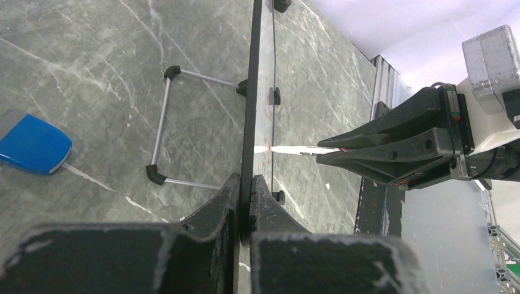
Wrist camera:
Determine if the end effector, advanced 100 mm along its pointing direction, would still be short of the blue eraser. Nope
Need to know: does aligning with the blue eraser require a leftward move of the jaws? Yep
